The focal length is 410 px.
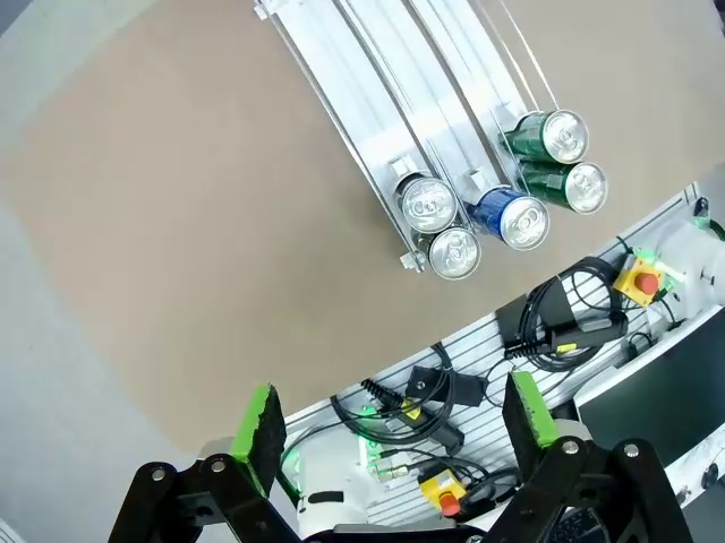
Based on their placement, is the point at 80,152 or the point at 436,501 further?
the point at 436,501

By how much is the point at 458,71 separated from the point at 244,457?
1.551ft

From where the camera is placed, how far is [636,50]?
1.417 feet

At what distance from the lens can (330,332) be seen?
548 millimetres

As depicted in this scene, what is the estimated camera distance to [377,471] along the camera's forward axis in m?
0.716

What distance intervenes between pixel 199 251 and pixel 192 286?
52 millimetres

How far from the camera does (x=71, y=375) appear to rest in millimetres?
1246

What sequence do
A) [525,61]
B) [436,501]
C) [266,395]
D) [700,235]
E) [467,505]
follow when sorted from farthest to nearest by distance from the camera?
[467,505] → [436,501] → [700,235] → [525,61] → [266,395]

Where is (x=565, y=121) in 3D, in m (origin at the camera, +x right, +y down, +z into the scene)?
(0.192, -0.146, 0.335)

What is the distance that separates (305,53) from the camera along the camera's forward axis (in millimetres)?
429

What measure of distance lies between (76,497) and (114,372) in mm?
1945

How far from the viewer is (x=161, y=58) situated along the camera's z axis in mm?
425

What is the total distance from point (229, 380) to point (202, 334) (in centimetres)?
8.1

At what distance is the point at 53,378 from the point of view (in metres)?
1.246

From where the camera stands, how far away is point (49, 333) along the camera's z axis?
1.048 meters

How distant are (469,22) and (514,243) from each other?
11.19 inches

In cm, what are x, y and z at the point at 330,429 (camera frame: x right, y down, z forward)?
(-6.0, 29.1, 74.5)

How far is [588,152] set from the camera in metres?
0.480

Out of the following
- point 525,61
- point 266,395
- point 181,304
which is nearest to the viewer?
point 266,395

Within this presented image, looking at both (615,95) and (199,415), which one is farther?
(199,415)

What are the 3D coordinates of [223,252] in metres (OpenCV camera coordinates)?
(-0.178, -0.031, 0.509)

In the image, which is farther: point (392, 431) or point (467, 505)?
point (467, 505)

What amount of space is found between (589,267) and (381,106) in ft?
1.618
